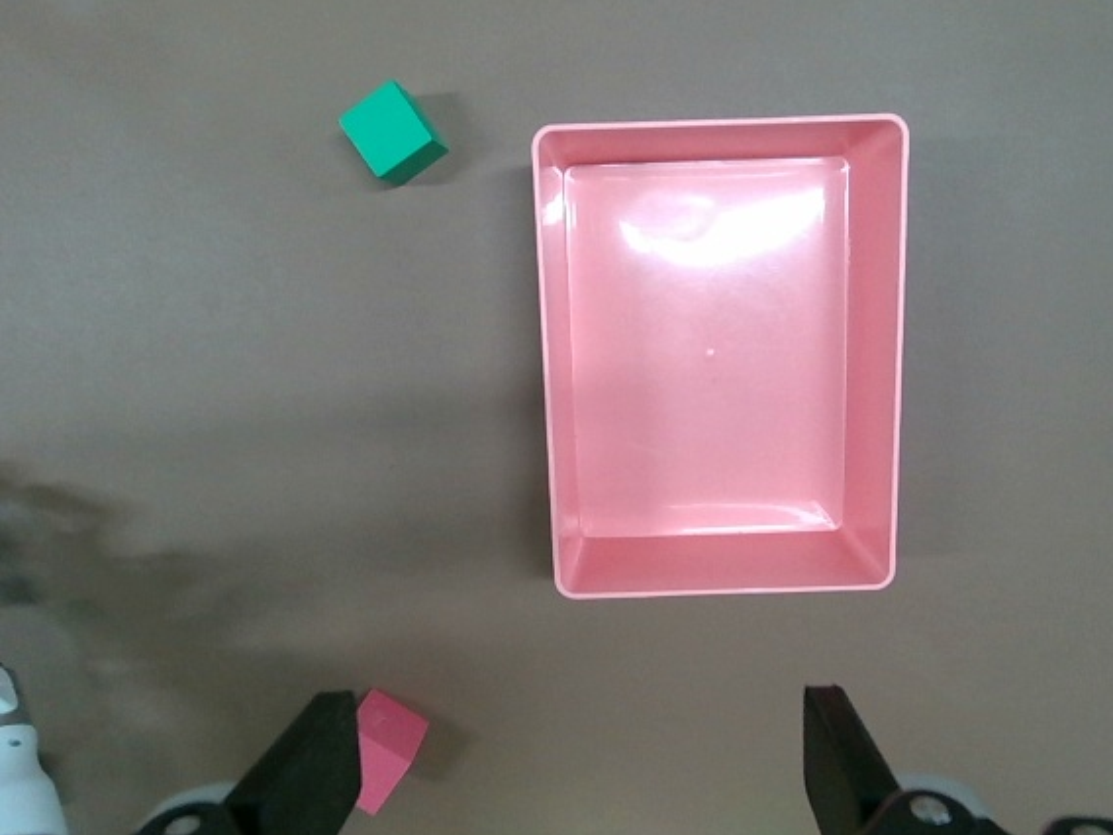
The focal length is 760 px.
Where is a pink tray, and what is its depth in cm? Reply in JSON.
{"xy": [725, 257], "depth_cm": 59.4}
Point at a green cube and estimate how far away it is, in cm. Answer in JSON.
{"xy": [385, 126], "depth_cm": 53.0}
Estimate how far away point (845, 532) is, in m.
0.618
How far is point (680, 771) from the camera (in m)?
0.679
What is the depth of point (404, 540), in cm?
64.1
